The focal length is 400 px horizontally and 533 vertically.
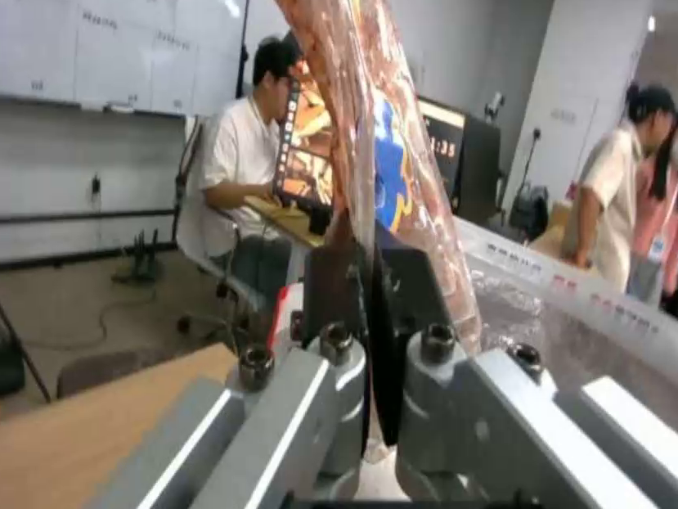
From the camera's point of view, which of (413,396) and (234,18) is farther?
(234,18)

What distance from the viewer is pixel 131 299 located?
2411 millimetres

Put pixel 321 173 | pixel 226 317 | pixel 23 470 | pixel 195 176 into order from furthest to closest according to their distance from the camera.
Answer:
pixel 226 317 → pixel 195 176 → pixel 321 173 → pixel 23 470

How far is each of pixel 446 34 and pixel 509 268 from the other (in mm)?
4910

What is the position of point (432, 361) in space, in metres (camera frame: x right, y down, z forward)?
(0.022, 0.019, 0.094)

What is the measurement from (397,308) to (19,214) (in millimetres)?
2870

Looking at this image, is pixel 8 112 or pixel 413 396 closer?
pixel 413 396

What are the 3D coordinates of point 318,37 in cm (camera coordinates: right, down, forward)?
(-0.7, -5.7, 13.6)

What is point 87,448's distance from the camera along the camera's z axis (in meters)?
0.50

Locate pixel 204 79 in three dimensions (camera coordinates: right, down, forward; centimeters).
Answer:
(-97.0, -94.3, 279.3)

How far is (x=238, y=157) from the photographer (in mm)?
1817

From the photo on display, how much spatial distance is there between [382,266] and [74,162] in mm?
2864

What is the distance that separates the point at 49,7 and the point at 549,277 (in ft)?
8.44

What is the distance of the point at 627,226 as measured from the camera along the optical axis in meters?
2.13

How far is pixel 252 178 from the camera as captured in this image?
188.2cm

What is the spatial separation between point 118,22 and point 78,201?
0.89 meters

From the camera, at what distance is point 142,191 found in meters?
2.79

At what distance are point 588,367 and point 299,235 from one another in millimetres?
1131

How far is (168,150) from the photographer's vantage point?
2855 millimetres

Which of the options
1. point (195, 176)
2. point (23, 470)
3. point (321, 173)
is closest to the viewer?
point (23, 470)

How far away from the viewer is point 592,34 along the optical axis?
4.53 meters

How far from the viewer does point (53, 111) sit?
224.0 cm
